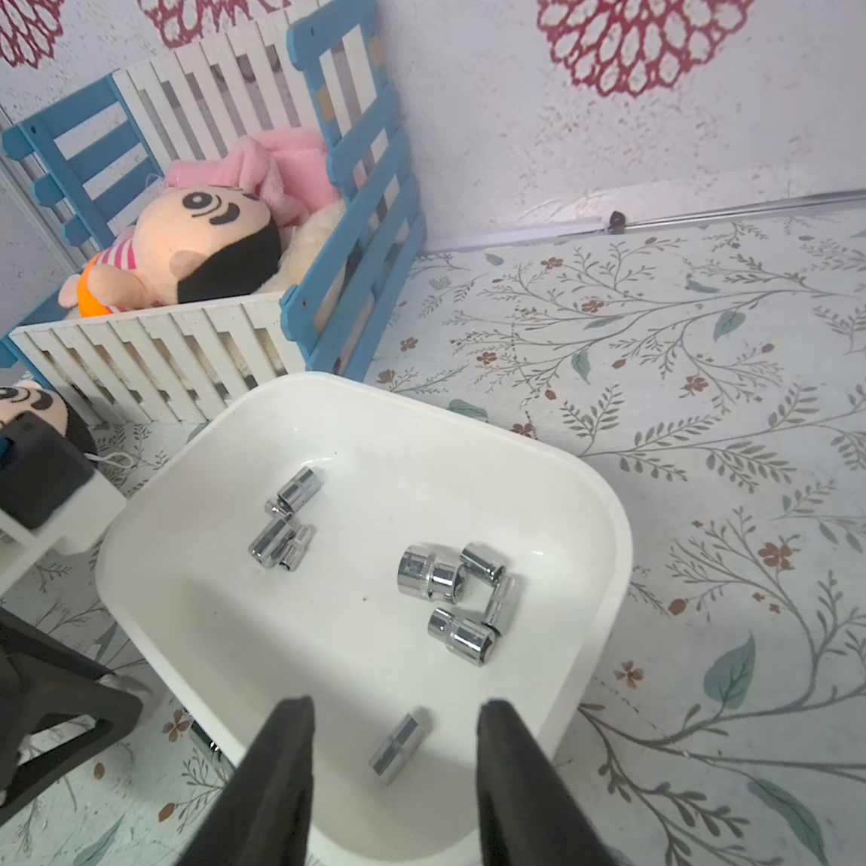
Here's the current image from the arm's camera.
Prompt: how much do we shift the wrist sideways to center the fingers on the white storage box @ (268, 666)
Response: The left/right displacement of the white storage box relative to the tool tip is 67 mm left.

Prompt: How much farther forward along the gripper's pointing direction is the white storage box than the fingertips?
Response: Looking down the gripper's axis, the fingertips are behind the white storage box by 128 mm.

